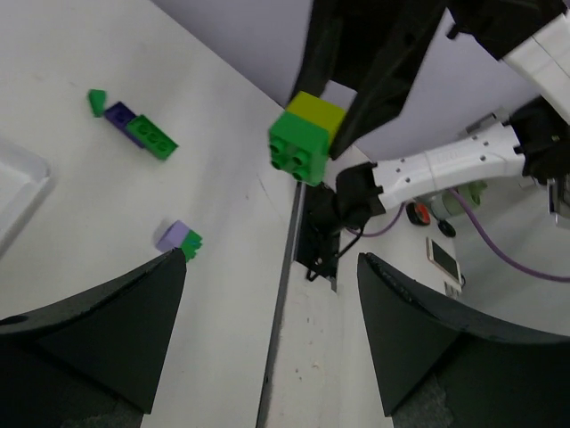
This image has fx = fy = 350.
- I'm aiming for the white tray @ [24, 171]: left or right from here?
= left
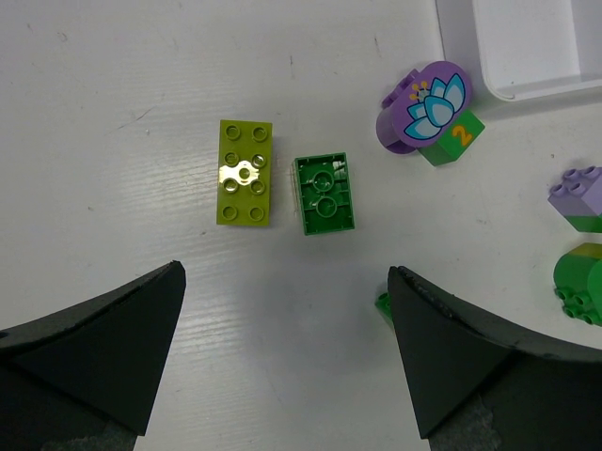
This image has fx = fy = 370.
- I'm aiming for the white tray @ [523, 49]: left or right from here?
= right
